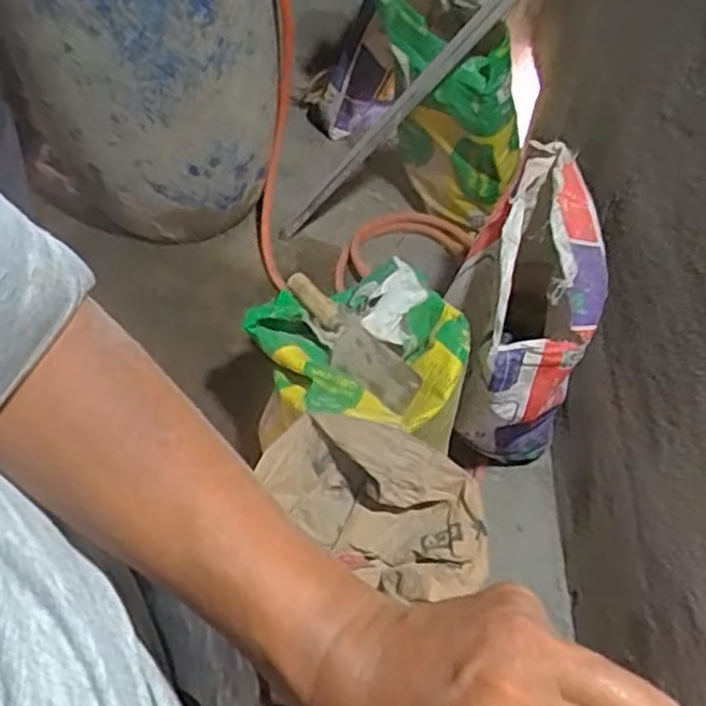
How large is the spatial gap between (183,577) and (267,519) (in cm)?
4.1

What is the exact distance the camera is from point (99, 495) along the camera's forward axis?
319mm

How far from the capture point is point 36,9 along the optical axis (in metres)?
1.103

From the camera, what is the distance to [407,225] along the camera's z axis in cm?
167.0

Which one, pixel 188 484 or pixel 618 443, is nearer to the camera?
pixel 188 484

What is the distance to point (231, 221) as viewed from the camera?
5.081 ft

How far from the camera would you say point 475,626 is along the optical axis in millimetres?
265

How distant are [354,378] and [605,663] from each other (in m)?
0.865

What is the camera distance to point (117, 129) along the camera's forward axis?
1.276 metres

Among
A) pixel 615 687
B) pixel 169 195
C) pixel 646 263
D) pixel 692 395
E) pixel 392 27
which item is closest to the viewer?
pixel 615 687

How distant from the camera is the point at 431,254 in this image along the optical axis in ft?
5.351

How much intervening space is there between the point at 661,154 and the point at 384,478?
0.548 metres

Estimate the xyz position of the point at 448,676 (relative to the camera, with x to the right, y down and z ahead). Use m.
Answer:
(0.032, 0.109, 0.253)

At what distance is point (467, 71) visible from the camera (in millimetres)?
1188

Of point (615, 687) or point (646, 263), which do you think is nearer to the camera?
point (615, 687)

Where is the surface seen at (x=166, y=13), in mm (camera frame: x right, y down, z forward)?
(-276, -503, 1108)

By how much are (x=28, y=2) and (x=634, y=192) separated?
3.009 ft

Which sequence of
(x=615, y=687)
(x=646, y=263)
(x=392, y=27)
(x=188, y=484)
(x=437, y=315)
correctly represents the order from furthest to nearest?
1. (x=392, y=27)
2. (x=437, y=315)
3. (x=646, y=263)
4. (x=188, y=484)
5. (x=615, y=687)

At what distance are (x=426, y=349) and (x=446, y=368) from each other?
0.059 m

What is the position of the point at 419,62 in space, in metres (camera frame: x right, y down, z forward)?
(0.111, -0.485, 1.253)

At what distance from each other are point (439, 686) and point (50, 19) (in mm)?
1153

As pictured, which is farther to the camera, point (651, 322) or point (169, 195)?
point (169, 195)

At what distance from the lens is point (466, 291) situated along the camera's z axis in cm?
119.6
